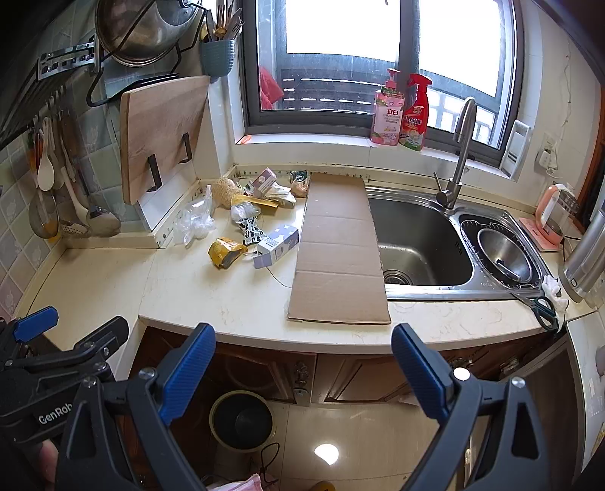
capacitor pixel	Can't see any capacitor
deeper of the point at (227, 153) and the point at (177, 110)	The point at (227, 153)
the tall faucet seen at (465, 130) → the point at (434, 344) length	41.6 centimeters
can see the spotted black-and-white wrapper	Yes
